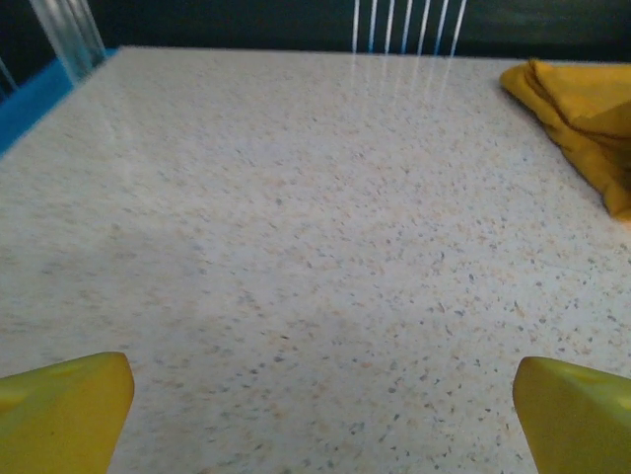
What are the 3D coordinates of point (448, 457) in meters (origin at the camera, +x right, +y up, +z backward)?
(0.052, -0.087, -0.149)

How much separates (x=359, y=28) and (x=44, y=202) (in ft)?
1.157

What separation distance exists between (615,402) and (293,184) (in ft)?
0.720

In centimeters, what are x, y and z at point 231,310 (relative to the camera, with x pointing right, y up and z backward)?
(-4.3, -3.8, -19.6)

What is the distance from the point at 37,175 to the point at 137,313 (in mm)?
159

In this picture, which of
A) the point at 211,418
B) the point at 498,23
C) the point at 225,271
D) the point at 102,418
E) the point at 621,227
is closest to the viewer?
the point at 102,418

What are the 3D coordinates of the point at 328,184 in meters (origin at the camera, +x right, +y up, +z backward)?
(0.009, 0.036, -0.265)

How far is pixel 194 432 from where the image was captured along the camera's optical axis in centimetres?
15.6

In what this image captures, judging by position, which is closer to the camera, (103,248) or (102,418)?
(102,418)

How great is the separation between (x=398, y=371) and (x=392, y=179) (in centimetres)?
14.0

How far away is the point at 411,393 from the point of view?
16.7 centimetres

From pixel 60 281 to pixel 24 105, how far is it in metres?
0.275

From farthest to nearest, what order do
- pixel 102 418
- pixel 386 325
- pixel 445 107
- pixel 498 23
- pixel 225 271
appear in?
pixel 498 23, pixel 445 107, pixel 225 271, pixel 386 325, pixel 102 418

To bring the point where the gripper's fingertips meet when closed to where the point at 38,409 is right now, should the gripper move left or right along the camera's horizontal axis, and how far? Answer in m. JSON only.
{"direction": "left", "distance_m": 0.049}

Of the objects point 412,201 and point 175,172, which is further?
point 175,172

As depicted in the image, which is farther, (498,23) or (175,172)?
(498,23)

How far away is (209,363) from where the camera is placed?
0.177 m

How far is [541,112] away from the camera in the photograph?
1.009ft

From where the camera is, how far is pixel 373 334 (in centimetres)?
18.7

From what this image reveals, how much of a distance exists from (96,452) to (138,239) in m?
0.167

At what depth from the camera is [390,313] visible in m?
0.195

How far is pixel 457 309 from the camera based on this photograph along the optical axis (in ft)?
0.643

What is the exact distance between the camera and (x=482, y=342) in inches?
7.22

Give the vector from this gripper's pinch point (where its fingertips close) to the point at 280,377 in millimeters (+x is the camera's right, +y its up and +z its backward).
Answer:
(-17, -29, -79)

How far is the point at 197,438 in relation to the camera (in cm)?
15.4

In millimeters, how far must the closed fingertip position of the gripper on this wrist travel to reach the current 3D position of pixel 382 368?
90

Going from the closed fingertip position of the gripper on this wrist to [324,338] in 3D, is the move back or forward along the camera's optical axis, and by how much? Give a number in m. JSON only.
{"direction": "forward", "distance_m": 0.092}
